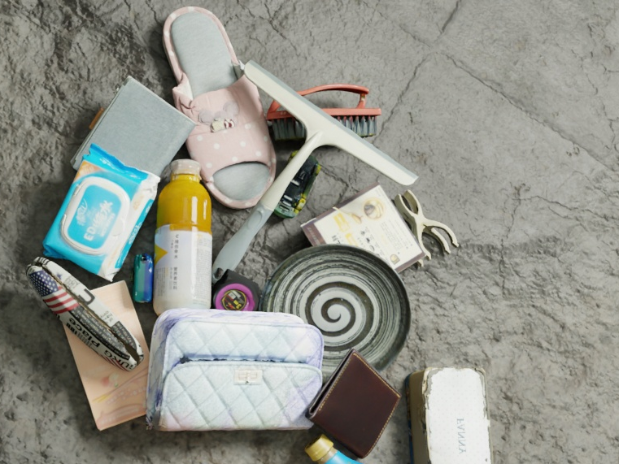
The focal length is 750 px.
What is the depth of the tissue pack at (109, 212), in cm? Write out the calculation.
Opposite edges: (125, 164), (77, 265)
Physical size ~ 12.9 cm
Apparent size = sqrt((125 - 77)**2 + (265 - 164)**2) = 112 px
Depth = focal length * physical size / apparent size = 750 * 12.9 / 112 = 86.4 cm
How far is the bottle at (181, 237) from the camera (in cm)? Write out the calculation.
Opposite edges: (181, 159), (181, 308)
Physical size ~ 17.6 cm
Apparent size = 308 - 159 = 149 px
Depth = focal length * physical size / apparent size = 750 * 17.6 / 149 = 88.6 cm
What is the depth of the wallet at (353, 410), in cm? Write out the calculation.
Opposite edges: (378, 373), (329, 439)
Physical size ~ 9.6 cm
Apparent size = sqrt((378 - 329)**2 + (439 - 373)**2) = 82 px
Depth = focal length * physical size / apparent size = 750 * 9.6 / 82 = 87.8 cm
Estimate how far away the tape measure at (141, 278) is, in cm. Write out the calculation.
Opposite edges: (144, 253), (142, 303)
Physical size ~ 5.8 cm
Apparent size = sqrt((144 - 142)**2 + (303 - 253)**2) = 50 px
Depth = focal length * physical size / apparent size = 750 * 5.8 / 50 = 87.0 cm
